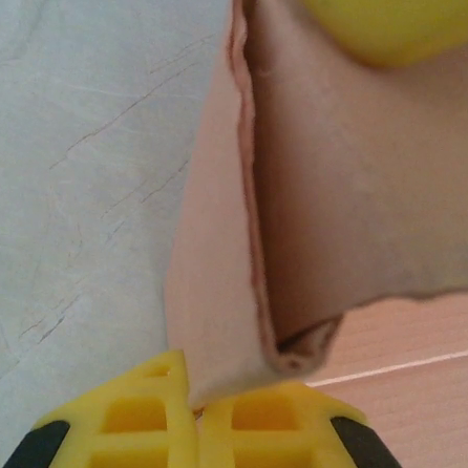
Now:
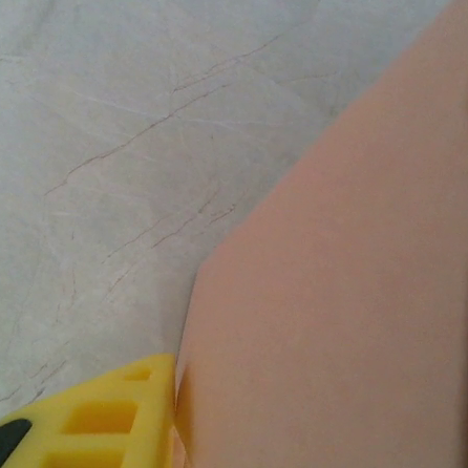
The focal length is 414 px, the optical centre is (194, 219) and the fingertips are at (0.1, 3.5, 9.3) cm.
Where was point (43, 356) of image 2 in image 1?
[60, 292]
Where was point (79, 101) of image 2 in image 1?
[70, 90]
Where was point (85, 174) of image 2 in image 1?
[81, 149]
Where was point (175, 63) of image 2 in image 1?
[149, 50]
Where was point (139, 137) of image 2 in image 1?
[123, 115]
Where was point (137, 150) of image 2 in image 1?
[123, 125]
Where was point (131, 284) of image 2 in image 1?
[127, 232]
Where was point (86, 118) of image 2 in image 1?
[77, 103]
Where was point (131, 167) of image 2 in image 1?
[119, 139]
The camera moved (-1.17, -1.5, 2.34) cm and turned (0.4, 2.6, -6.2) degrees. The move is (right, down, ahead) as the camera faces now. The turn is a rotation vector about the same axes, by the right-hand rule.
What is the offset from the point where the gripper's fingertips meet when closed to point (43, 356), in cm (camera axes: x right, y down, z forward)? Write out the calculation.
In image 1: (60, 292)
Lens distortion: small
Corrected for the turn = (60, 292) rotated by (-0.4, -2.6, 6.2) degrees = (31, 280)
Disparity in y = 280 - 356 = -76 px
Pixels from centre = 280 - 219 = 61 px
Depth = (focal length * move down - pixels from centre * move ahead) / disparity = (414 * (-1.5) - 61 * 2.34) / (-76) = (-621 - 142.74) / (-76) = -763.74 / (-76) = 10.0 cm
Right of the camera = (x - centre x) * depth / focal length = (43 - 194) * 10.0 / 414 = -3.6 cm
Down from the camera = (y - centre y) * depth / focal length = (356 - 219) * 10.0 / 414 = 3.3 cm
Offset = (right, down, depth) - fingertips = (-3.6, 3.3, 10.0) - (0.1, 3.5, 9.3) = (-3.7, -0.2, 0.7) cm
Between the fingers? maybe
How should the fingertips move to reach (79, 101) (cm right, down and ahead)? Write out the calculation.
In image 1: (70, 90)
Lens distortion: small
Corrected for the turn = (70, 90) rotated by (-0.4, -2.6, 6.2) degrees = (64, 78)
Disparity in y = 78 - 101 = -23 px
Pixels from centre = 78 - 219 = -141 px
Depth = (focal length * move down - pixels from centre * move ahead) / disparity = (414 * (-1.5) - (-141) * 2.34) / (-23) = (-621 - (-329.94)) / (-23) = -291.06 / (-23) = 12.7 cm
Right of the camera = (x - centre x) * depth / focal length = (79 - 194) * 12.7 / 414 = -3.5 cm
Down from the camera = (y - centre y) * depth / focal length = (101 - 219) * 12.7 / 414 = -3.6 cm
Offset = (right, down, depth) - fingertips = (-3.5, -3.6, 12.7) - (0.1, 3.5, 9.3) = (-3.6, -7.1, 3.4) cm
Between the fingers? no
